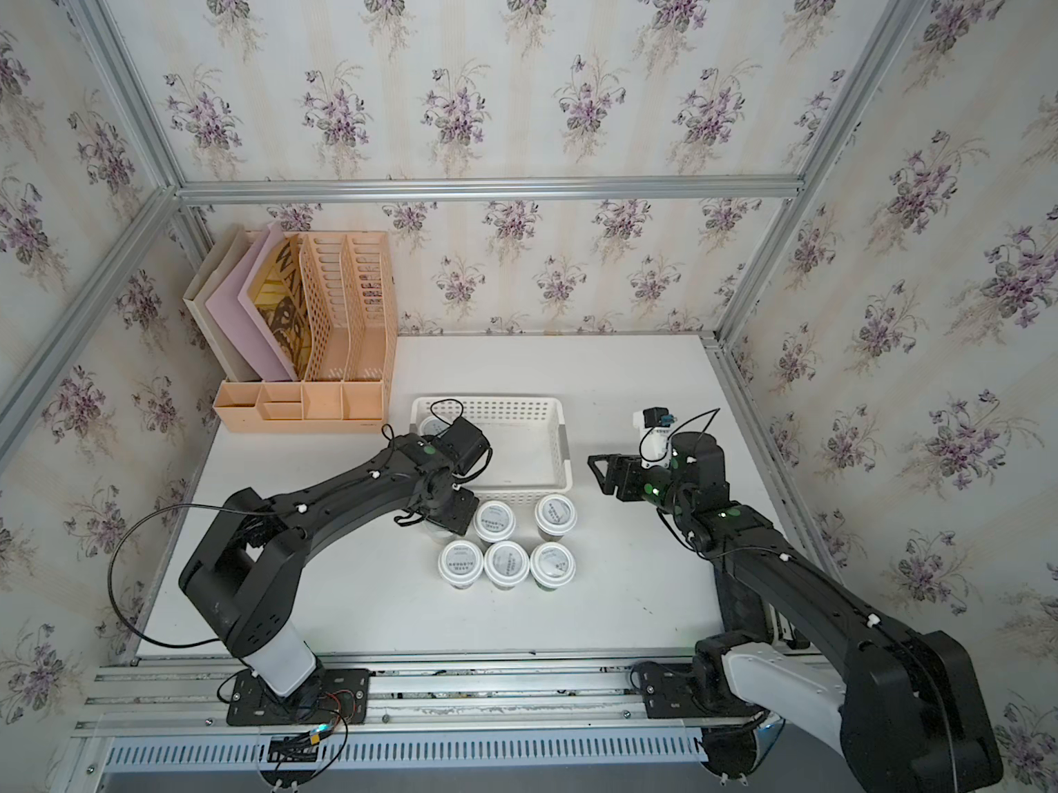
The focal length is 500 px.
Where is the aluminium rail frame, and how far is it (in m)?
(550, 717), 0.734 m
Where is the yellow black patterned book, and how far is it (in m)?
(291, 331), 1.036 m
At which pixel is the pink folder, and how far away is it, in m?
(250, 335), 0.935 m
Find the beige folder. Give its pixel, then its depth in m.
(230, 357), 0.963 m
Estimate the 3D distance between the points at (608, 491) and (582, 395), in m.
0.38
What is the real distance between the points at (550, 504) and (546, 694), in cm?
28.5
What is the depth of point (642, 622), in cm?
83.0
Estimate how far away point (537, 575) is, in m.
0.80
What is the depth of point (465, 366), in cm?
117.2
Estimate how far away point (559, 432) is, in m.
0.97
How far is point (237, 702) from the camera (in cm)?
73.6
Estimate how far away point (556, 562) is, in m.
0.82
